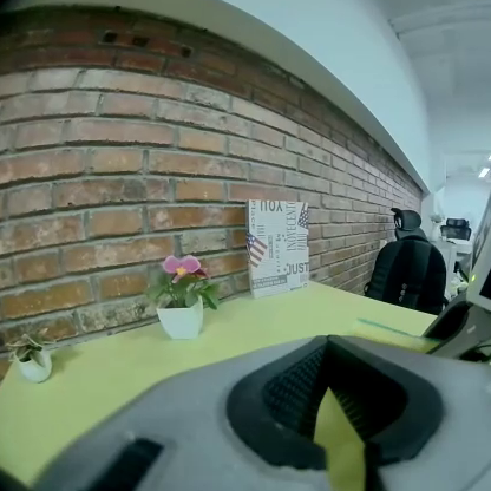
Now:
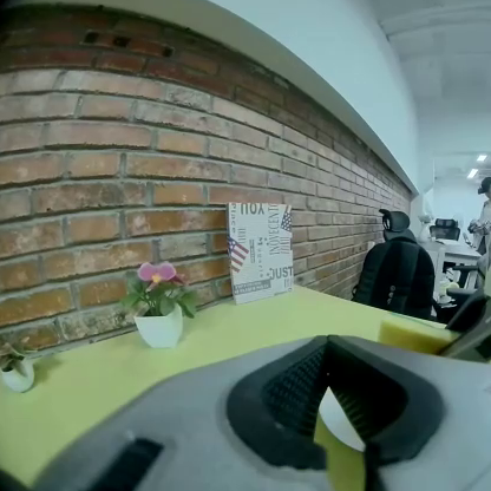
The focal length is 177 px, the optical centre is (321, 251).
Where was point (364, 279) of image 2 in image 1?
[376, 276]
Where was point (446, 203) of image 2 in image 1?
[457, 202]
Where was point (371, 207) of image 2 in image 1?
[383, 205]
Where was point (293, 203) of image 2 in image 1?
[308, 201]
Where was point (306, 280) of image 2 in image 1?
[319, 276]
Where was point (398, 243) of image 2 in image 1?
[410, 242]
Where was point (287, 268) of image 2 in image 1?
[303, 264]
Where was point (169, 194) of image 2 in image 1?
[191, 190]
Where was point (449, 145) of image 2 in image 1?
[460, 144]
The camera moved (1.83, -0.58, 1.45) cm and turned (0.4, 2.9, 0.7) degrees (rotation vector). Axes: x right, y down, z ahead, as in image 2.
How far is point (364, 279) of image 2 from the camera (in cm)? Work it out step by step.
In image 1: (376, 276)
Lens distortion: small
Without the rotation = (376, 276) rotated by (-0.4, -2.9, -0.7) degrees = (367, 276)
Parallax in x = 367 − 364 = 3 px, too small to triangulate
Depth ≈ 71.1 cm
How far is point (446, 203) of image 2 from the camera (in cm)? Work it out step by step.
In image 1: (457, 202)
Lens distortion: too large to triangulate
Depth ≈ 400.9 cm
